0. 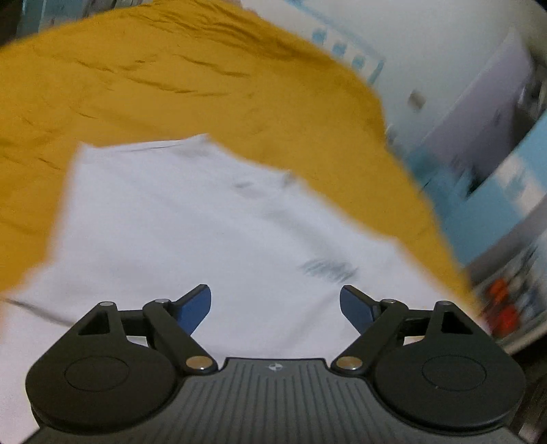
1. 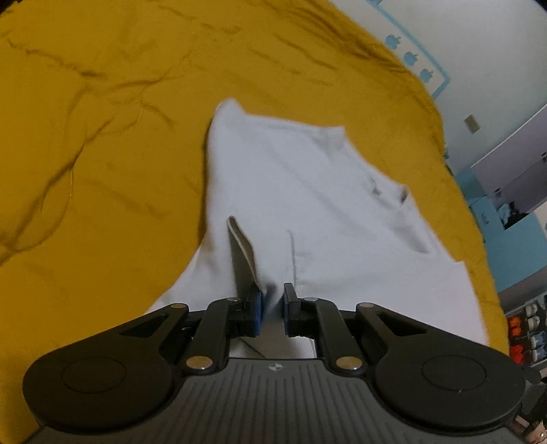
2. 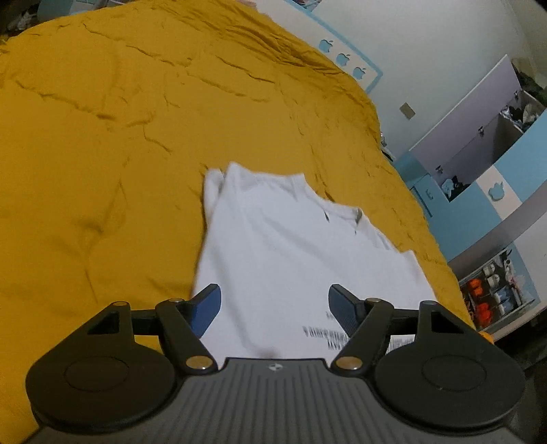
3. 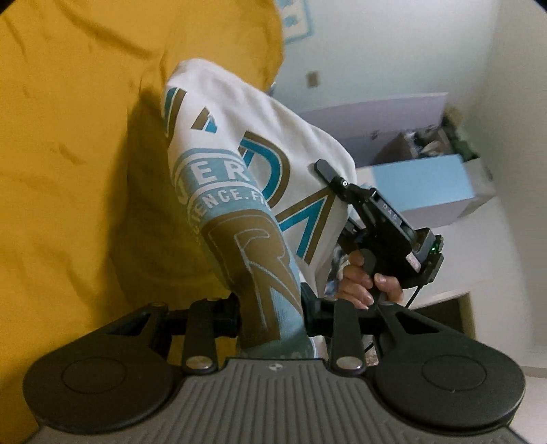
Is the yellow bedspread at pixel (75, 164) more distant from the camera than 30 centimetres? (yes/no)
no
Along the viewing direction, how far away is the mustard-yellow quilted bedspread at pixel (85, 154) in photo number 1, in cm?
14.8 centimetres
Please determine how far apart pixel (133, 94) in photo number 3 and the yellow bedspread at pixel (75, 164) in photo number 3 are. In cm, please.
12.9 centimetres
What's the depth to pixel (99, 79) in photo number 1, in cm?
18.4 centimetres
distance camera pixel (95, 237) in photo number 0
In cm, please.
21.9 centimetres
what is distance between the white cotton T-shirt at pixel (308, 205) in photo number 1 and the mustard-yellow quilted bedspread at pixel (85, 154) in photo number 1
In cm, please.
20.6 centimetres
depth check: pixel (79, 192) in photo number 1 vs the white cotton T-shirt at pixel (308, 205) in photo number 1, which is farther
the white cotton T-shirt at pixel (308, 205) in photo number 1
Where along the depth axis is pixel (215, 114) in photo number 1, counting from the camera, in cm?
23.7 centimetres
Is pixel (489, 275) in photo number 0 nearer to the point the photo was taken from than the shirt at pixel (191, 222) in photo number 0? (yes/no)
no
